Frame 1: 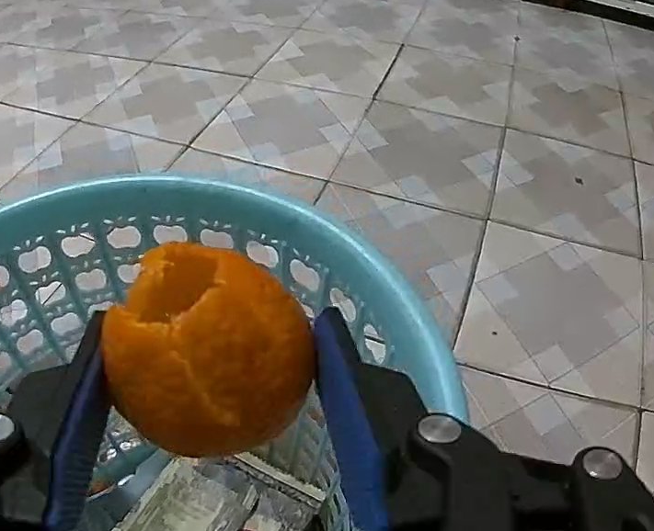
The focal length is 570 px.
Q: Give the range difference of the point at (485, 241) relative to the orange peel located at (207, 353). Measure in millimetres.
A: Approx. 821 mm
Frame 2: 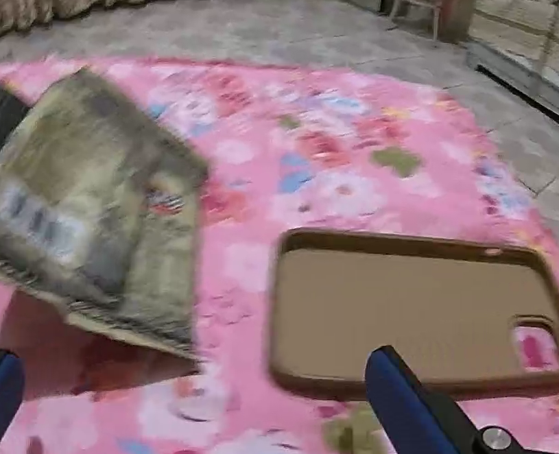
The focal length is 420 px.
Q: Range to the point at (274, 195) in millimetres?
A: Approx. 215 mm
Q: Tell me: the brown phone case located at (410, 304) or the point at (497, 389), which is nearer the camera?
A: The point at (497, 389)
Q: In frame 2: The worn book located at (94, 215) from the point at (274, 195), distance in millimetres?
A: Approx. 97 mm
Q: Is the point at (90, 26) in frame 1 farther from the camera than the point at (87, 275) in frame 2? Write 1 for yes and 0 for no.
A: 1
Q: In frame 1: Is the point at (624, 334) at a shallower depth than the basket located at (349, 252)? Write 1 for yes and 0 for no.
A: 0
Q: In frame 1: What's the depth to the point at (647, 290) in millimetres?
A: Approx. 841 mm
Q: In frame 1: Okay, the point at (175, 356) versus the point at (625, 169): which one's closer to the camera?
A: The point at (175, 356)
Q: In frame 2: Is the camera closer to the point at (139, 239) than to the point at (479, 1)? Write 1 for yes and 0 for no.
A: 1
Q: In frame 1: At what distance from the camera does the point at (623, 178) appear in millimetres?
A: Approx. 1027 mm
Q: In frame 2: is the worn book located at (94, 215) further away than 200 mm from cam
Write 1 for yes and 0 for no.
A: 0
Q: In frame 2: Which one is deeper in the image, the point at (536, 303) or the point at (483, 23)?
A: The point at (483, 23)
